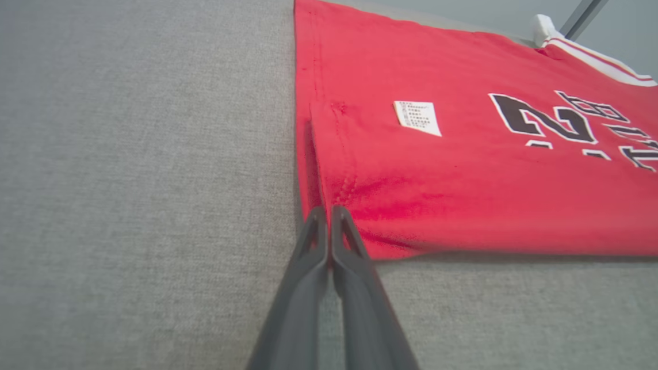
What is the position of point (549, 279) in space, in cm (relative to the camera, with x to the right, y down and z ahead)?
(10.7, 4.6, 13.6)

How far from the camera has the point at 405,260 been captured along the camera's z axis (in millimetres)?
127

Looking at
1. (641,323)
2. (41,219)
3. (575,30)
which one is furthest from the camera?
(575,30)

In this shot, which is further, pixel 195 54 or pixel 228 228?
pixel 195 54

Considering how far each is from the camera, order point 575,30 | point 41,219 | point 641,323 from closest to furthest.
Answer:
point 41,219 → point 641,323 → point 575,30

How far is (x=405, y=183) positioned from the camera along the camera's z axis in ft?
0.452

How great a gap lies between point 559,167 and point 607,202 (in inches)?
1.20

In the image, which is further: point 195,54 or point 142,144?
point 195,54

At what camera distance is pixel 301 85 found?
0.179 m

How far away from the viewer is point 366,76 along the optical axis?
0.630ft

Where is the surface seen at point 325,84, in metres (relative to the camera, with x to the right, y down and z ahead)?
(-0.003, -0.065, 0.180)

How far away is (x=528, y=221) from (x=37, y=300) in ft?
0.682

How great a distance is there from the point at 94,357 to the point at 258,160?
9.6 cm

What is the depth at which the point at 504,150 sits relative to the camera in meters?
0.167

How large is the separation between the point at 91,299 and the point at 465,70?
0.861ft

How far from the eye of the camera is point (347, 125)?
0.508ft

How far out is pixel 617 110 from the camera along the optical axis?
232 mm

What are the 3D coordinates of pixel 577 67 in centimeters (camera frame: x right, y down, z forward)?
(24.7, -11.7, 26.5)

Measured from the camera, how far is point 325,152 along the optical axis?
13.4 centimetres

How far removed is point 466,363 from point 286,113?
0.148 m

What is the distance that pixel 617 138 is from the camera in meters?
0.201

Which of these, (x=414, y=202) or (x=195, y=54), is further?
(x=195, y=54)

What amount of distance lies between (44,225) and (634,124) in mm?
395
